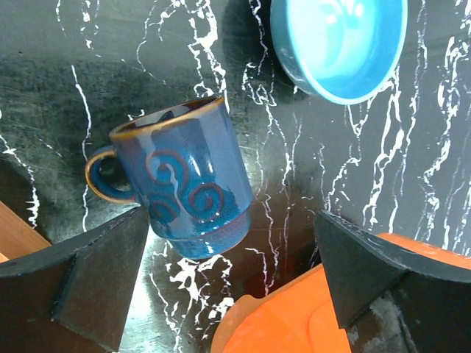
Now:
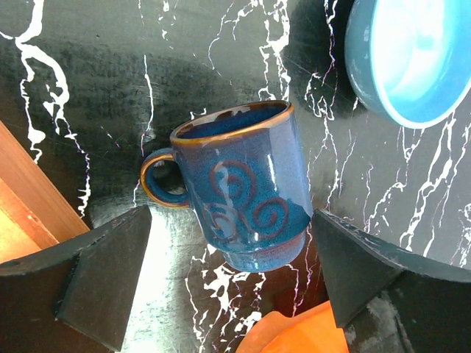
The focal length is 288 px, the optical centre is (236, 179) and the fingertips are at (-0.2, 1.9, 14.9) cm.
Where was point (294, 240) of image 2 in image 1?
[234, 224]
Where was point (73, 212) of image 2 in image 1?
[23, 224]
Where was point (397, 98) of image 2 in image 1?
[334, 77]
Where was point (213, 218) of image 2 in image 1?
[153, 208]
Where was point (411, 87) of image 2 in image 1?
[346, 65]
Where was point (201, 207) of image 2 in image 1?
[142, 197]
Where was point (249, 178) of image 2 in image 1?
[180, 165]
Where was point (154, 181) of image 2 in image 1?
[101, 179]
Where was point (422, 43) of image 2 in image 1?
[349, 22]
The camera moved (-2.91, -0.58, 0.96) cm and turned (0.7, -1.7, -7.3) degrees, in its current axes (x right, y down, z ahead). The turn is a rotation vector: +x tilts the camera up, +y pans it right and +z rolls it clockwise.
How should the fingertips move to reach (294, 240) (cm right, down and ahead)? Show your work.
In image 1: (234, 224)
Lens distortion: small
Without the rotation = (234, 224) rotated by (-0.7, 1.7, 7.3) degrees = (237, 228)
Shift in x = 237 − 294 = -57 px
Pixels from centre = 237 − 236 = 1 px
Depth = (focal length × move right − pixels from centre × move ahead) ÷ shift = (288 × (-2.91) − 1 × 0.96) ÷ (-57) = (-838.08 − 0.96) ÷ (-57) = -839.04 ÷ (-57) = 14.7 cm
Right of the camera = (x − centre x) × depth ÷ focal length = (294 − 236) × 14.7 ÷ 288 = 3.0 cm
Down from the camera = (y − centre y) × depth ÷ focal length = (240 − 179) × 14.7 ÷ 288 = 3.1 cm
From the fingertips = (right, down, depth) − fingertips = (3.0, 3.1, 14.7) − (-0.2, 1.9, 14.9) = (3.2, 1.2, -0.2) cm
Is that point where the fingertips would close? maybe
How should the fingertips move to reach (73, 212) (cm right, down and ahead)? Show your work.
In image 1: (23, 224)
Lens distortion: small
Without the rotation = (23, 224) rotated by (-0.7, 1.7, 7.3) degrees = (32, 200)
Shift in x = 32 − 73 = -41 px
Pixels from centre = 32 − 236 = -204 px
Depth = (focal length × move right − pixels from centre × move ahead) ÷ shift = (288 × (-2.91) − (-204) × 0.96) ÷ (-41) = (-838.08 − (-195.84)) ÷ (-41) = -642.24 ÷ (-41) = 15.7 cm
Right of the camera ≈ -9.0 cm
Down from the camera ≈ 1.9 cm
From the fingertips = (right, down, depth) − fingertips = (-9.0, 1.9, 15.7) − (-0.2, 1.9, 14.9) = (-8.8, 0.0, 0.8) cm
Is that point where the fingertips would close? no
